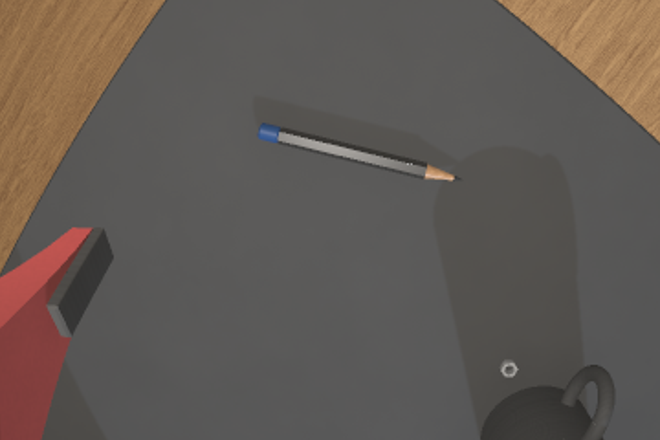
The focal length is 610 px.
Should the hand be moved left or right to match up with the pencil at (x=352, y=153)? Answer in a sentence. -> Pretty sure it's left.
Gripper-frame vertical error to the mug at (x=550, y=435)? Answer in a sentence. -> Shift 0.23 metres down to line up.
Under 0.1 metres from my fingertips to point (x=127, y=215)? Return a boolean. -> False
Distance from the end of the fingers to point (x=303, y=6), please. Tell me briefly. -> 0.27 metres from the fingertips.
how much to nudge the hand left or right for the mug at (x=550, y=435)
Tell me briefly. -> Roughly 0.08 metres right for the mug at (x=550, y=435).
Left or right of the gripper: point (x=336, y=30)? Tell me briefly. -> Going by the photo, left.
